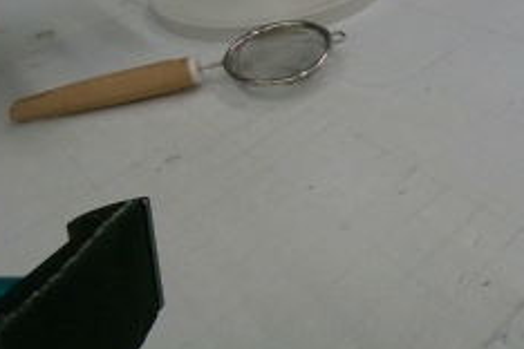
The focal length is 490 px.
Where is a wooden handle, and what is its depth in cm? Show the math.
Location: (146, 81)
Edges: (10, 115), (197, 69)
Size in the image = √((197 - 10)² + (115 - 69)²) = 193 px
True size ≈ 12.3 cm
Depth = focal length × true size / size in the image = 490 × 12.3 / 193 = 31.2 cm
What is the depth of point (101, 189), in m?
0.254
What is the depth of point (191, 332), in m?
0.187
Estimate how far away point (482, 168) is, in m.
0.228
